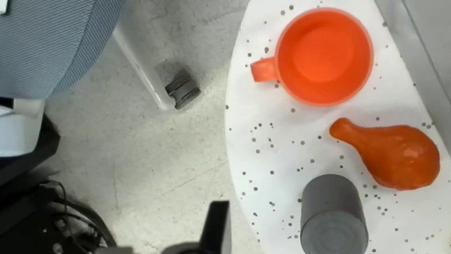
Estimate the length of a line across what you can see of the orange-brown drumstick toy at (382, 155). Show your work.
Actual size ~ 4.0 cm
Edges: (380, 184), (386, 127)
Apparent size = sqrt((386 - 380)**2 + (184 - 127)**2) = 57 px
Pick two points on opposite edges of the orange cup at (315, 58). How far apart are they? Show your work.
Actual size ~ 5.8 cm
Edges: (284, 29), (355, 94)
Apparent size = sqrt((355 - 284)**2 + (94 - 29)**2) = 96 px
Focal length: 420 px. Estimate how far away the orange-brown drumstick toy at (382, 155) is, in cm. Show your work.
Distance = focal length * actual size / apparent size = 420 * 4.0 / 57 = 29.5 cm
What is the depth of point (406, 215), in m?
0.32
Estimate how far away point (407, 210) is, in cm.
32.3
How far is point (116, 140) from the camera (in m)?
0.93
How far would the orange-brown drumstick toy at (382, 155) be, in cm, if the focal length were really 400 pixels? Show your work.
Distance = focal length * actual size / apparent size = 400 * 4.0 / 57 = 28.1 cm
